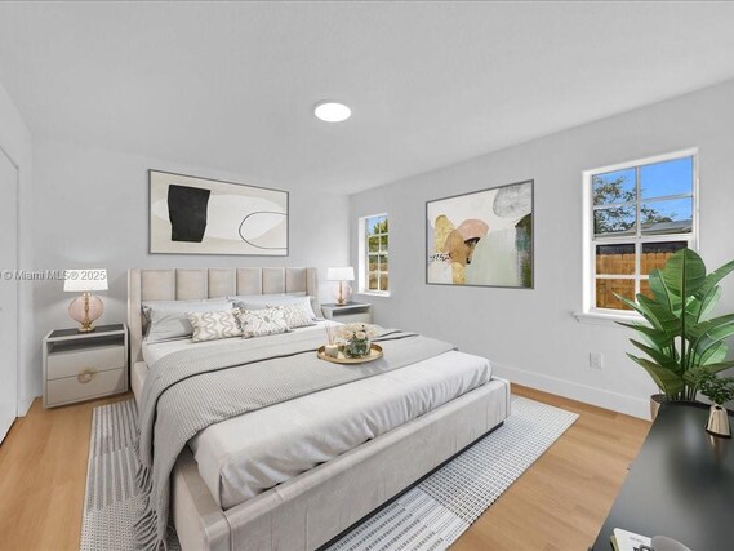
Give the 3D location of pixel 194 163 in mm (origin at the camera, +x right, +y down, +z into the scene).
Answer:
(-1966, -1274, 3586)

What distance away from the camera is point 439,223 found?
4126mm

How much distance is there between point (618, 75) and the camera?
7.27ft

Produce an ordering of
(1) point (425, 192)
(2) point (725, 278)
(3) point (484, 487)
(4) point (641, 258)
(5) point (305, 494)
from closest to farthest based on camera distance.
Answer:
(5) point (305, 494) → (3) point (484, 487) → (2) point (725, 278) → (4) point (641, 258) → (1) point (425, 192)

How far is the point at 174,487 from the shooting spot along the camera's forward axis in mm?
1398

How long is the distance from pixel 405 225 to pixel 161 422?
361 cm

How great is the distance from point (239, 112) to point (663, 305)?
10.8ft

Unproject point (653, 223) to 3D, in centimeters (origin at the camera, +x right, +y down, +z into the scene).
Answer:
(232, -42, 275)

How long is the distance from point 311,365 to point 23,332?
8.35 ft

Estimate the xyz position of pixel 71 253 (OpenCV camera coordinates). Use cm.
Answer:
(-287, -22, 302)

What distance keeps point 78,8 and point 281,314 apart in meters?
2.45

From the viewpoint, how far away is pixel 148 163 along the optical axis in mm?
3402

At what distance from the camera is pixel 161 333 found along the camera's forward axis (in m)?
2.80

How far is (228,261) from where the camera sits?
156 inches

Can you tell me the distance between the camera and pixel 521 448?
7.54 ft

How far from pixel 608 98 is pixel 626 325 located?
172 centimetres

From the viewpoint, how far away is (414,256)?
4443 mm

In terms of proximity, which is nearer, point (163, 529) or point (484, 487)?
point (163, 529)

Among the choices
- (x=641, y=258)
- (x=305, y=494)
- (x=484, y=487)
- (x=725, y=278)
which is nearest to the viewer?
(x=305, y=494)

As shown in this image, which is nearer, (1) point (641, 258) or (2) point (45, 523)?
(2) point (45, 523)

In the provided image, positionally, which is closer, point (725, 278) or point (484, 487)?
point (484, 487)

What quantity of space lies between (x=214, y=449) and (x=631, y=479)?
1.41 m

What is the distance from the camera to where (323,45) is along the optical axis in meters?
1.81
